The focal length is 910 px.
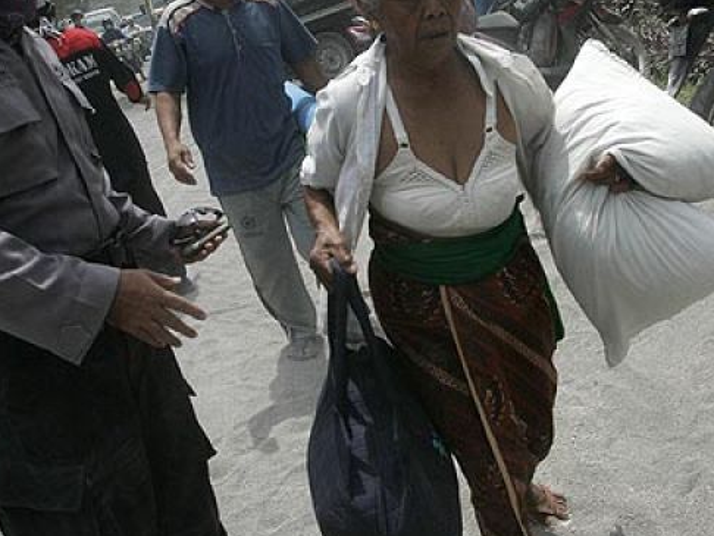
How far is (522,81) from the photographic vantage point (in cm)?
205

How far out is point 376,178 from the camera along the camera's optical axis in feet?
6.52

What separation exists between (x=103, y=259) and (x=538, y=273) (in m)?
0.99

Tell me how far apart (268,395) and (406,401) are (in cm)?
215

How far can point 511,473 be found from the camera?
2.06m

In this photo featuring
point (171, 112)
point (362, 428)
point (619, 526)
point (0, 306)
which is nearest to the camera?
point (0, 306)

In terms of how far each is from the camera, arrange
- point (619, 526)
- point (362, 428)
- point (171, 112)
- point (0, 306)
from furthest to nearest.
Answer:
1. point (171, 112)
2. point (619, 526)
3. point (362, 428)
4. point (0, 306)

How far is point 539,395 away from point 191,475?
865 mm

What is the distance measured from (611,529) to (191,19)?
2578 millimetres

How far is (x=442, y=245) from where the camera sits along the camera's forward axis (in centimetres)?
199

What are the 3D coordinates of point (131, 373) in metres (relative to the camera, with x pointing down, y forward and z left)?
(0.24, 2.07, 0.50)

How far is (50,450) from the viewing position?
189cm

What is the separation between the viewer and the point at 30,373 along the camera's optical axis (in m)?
1.86

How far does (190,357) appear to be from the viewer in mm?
4746

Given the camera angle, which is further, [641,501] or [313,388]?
[313,388]

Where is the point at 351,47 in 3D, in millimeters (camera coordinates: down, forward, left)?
(-2751, 11349, 59)

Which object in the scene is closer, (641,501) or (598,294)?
(598,294)

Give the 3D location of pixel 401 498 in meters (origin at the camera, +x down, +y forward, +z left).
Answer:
(0.47, 1.87, -0.09)

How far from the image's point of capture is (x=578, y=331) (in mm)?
3859

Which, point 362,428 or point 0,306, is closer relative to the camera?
point 0,306

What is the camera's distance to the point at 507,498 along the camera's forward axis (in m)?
2.04

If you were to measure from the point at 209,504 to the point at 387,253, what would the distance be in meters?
0.80

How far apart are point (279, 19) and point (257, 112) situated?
0.43 m
